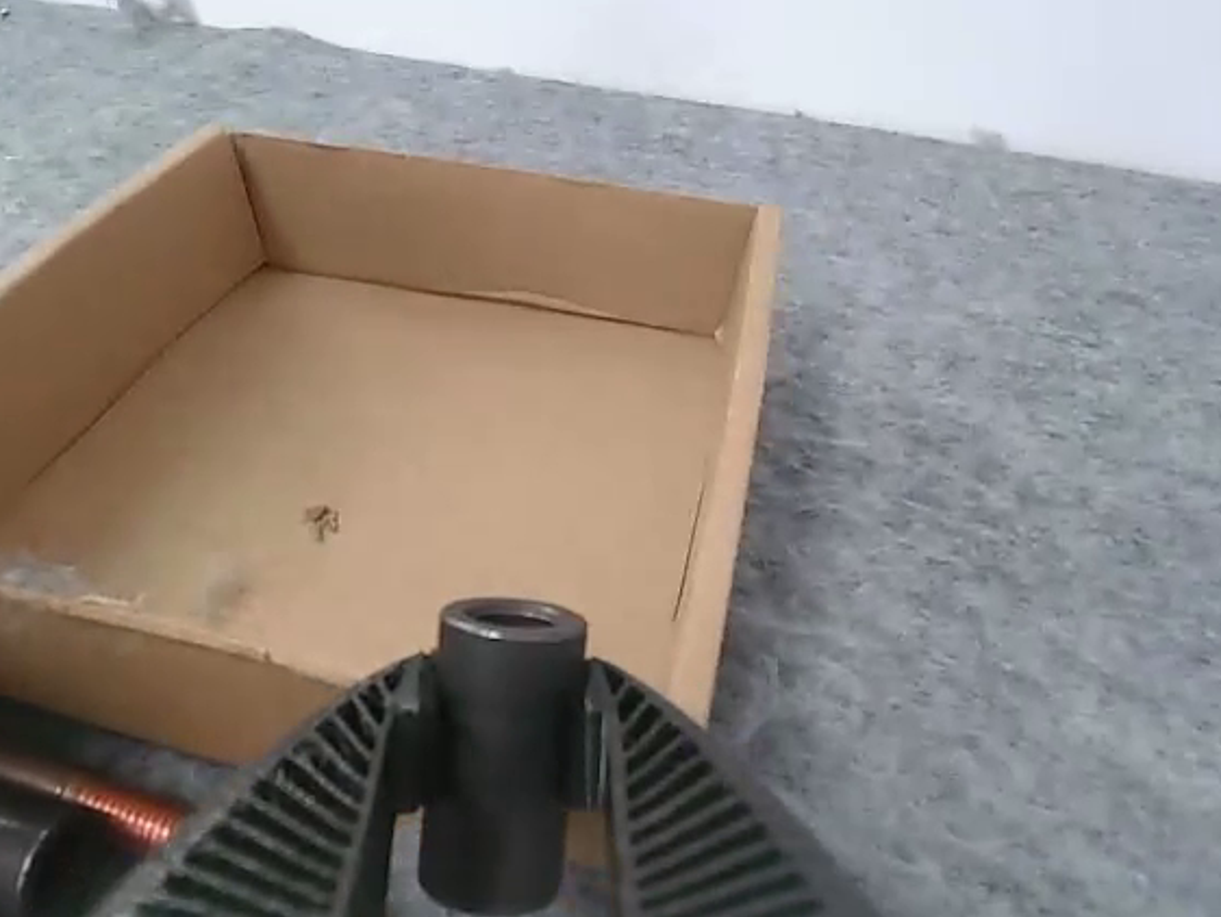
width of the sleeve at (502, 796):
1.6 centimetres
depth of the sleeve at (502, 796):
11.2 centimetres
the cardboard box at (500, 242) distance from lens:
26.2 centimetres
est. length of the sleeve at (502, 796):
3.7 centimetres
